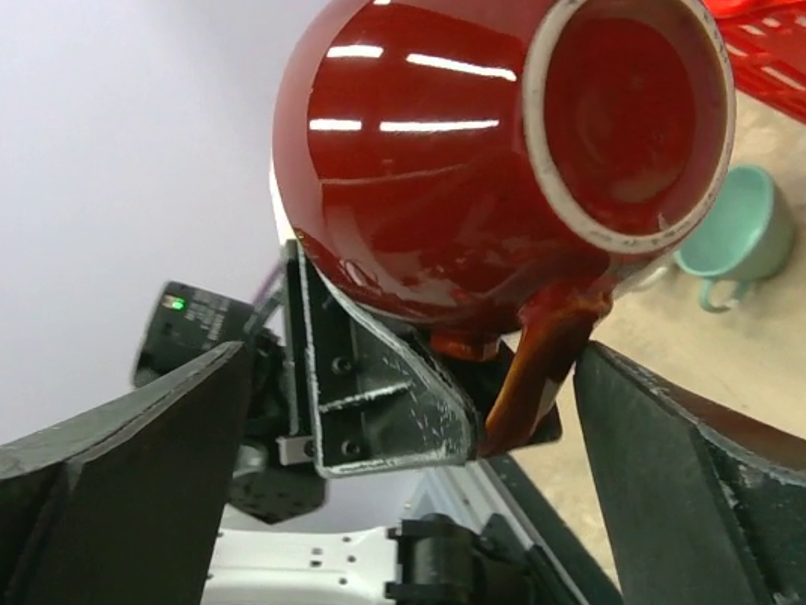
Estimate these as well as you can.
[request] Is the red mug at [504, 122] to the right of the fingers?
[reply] yes
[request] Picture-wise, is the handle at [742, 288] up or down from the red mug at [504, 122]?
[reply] down
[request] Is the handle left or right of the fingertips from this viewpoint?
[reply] right
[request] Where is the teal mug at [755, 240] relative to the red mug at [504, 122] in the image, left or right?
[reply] right
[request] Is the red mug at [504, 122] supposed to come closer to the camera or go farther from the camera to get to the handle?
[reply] farther
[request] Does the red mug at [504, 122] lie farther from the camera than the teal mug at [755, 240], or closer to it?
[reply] closer
